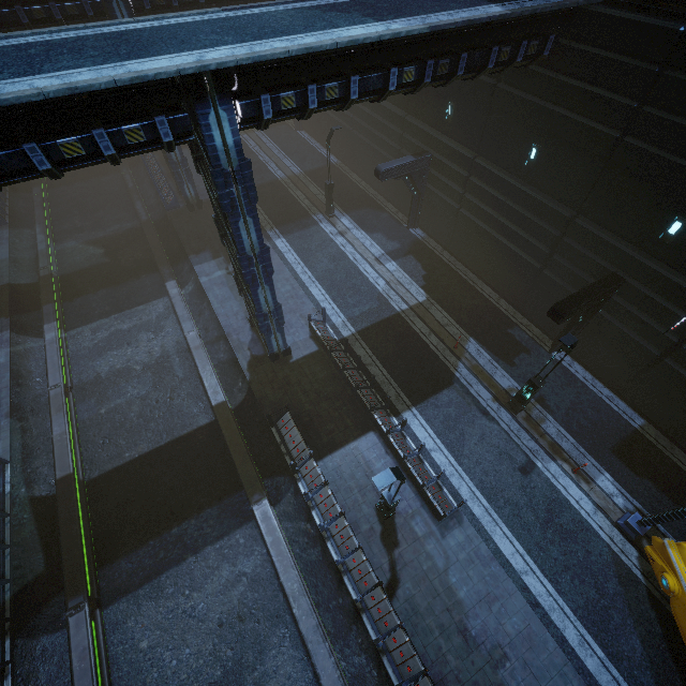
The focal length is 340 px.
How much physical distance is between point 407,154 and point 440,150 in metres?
3.05

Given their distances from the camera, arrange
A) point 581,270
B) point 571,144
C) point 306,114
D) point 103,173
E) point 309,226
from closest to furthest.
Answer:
point 306,114, point 571,144, point 581,270, point 309,226, point 103,173

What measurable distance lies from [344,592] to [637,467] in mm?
12756

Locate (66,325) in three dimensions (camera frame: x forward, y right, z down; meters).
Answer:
(20.11, -16.18, -1.04)

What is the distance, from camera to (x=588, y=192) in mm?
13773

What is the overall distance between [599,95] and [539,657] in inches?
736

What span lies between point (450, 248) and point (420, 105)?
8.20 m

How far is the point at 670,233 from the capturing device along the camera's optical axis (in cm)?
1192

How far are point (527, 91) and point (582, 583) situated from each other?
61.3ft

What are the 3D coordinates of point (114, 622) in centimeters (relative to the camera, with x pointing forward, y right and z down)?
(1209, -807, 985)

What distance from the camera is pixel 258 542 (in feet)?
44.3

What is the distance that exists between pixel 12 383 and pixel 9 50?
15002 millimetres

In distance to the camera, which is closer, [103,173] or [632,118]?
[632,118]

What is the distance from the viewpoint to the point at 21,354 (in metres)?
18.1

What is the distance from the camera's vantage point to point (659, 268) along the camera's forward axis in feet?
41.2

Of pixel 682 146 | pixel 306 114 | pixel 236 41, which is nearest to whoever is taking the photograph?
pixel 236 41

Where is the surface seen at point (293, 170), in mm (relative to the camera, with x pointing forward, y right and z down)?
(28516, -4144, -14302)

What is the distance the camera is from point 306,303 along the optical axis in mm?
19594

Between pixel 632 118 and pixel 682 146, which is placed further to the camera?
pixel 632 118

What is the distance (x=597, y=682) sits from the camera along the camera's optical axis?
10375 mm

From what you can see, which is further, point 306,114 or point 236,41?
point 306,114

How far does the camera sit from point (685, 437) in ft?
47.1

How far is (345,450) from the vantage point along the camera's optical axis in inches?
574
